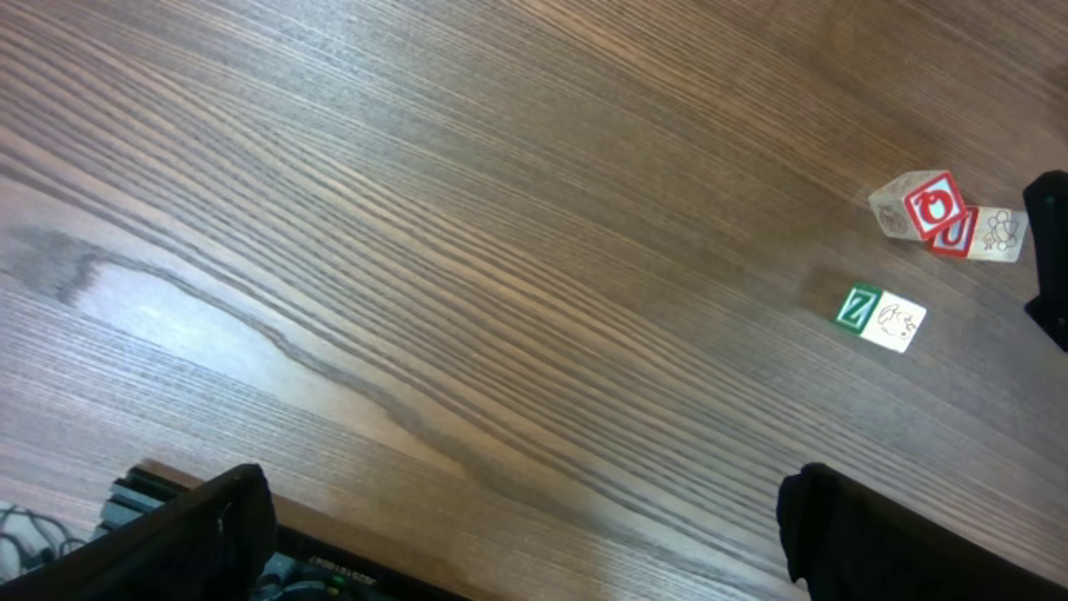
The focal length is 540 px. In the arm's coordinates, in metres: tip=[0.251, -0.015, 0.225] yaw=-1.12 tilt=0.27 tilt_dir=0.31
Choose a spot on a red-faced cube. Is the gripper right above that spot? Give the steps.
Red-faced cube: pixel (918, 206)
Going straight down, the gripper lands at: (519, 283)
Error right in the image ≈ 0.223 m
Error up in the image ≈ 0.050 m
Image right, in the arm's axes = (cos(yaw), sin(yaw)) = (cos(-1.12), sin(-1.12)) = (0.436, -0.900)
Image up, in the arm's axes = (-sin(yaw), cos(yaw)) = (0.900, 0.436)
Move = error right × image right + error up × image up = 0.223 × (0.436, -0.900) + 0.050 × (0.900, 0.436) = (0.142, -0.179) m
Target = tip + move = (0.251, -0.015) + (0.142, -0.179) = (0.393, -0.194) m
Distance to move = √(0.142² + (-0.179)²) = 0.228 m
Lined up (within 0.02 m)? 0.228 ≥ 0.02, so no
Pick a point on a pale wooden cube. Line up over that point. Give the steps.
Pale wooden cube: pixel (985, 236)
Going straight down, the gripper lands at: (519, 283)
Error right in the image ≈ 0.265 m
Error up in the image ≈ 0.034 m
Image right, in the arm's axes = (cos(yaw), sin(yaw)) = (cos(-1.12), sin(-1.12)) = (0.436, -0.900)
Image up, in the arm's axes = (-sin(yaw), cos(yaw)) = (0.900, 0.436)
Move = error right × image right + error up × image up = 0.265 × (0.436, -0.900) + 0.034 × (0.900, 0.436) = (0.146, -0.224) m
Target = tip + move = (0.251, -0.015) + (0.146, -0.224) = (0.397, -0.239) m
Distance to move = √(0.146² + (-0.224)²) = 0.267 m
Lined up to begin with (within 0.02 m)? 0.267 ≥ 0.02, so no
